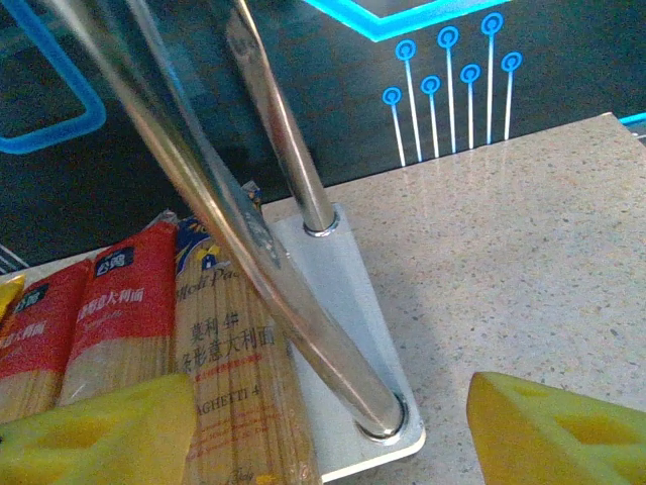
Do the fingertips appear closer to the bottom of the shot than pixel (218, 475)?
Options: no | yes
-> no
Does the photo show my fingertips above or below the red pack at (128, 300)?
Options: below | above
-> below
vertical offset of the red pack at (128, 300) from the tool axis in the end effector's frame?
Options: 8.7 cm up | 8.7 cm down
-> 8.7 cm down
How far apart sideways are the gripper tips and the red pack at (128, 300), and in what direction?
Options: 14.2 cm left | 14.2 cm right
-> 14.2 cm left
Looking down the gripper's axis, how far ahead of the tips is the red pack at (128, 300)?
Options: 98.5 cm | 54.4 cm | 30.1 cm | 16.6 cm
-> 16.6 cm
